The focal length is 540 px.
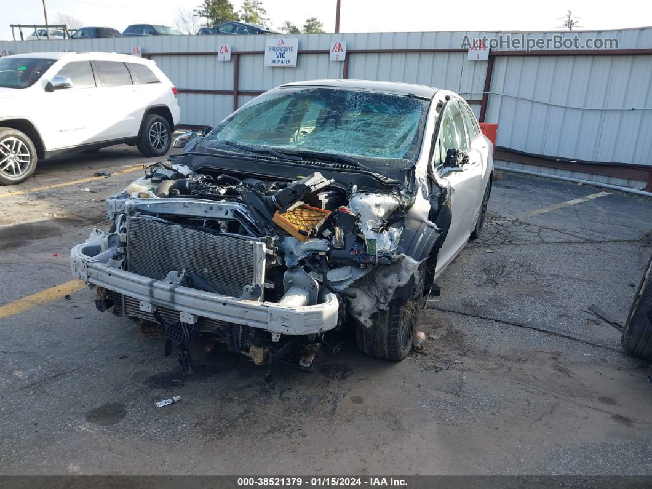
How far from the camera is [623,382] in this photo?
3836mm

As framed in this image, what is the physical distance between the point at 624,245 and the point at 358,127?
179 inches

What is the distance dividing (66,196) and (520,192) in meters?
7.66

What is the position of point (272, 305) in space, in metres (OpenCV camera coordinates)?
(-0.29, 0.33, 2.94)

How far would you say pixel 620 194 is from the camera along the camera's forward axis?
1055 centimetres

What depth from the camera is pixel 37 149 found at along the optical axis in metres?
8.68

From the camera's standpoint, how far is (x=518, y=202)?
9.27m

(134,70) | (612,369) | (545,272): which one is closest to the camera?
(612,369)

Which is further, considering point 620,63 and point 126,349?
point 620,63

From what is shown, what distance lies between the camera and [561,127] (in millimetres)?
11711

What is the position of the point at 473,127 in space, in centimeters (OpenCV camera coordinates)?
(170, -134, 627)

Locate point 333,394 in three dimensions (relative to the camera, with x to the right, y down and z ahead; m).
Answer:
(0.05, 0.96, 3.47)

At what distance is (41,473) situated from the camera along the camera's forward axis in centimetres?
266

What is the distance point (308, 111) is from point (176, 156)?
1.20 meters

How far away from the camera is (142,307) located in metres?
3.27

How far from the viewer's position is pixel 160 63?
56.2 ft

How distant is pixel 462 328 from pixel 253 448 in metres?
2.25

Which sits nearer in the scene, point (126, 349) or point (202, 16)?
point (126, 349)

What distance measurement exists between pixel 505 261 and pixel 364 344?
124 inches

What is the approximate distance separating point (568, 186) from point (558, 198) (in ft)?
5.05

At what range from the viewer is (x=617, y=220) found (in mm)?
8438

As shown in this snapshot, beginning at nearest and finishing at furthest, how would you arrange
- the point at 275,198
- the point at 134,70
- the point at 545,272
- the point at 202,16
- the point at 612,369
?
the point at 275,198
the point at 612,369
the point at 545,272
the point at 134,70
the point at 202,16
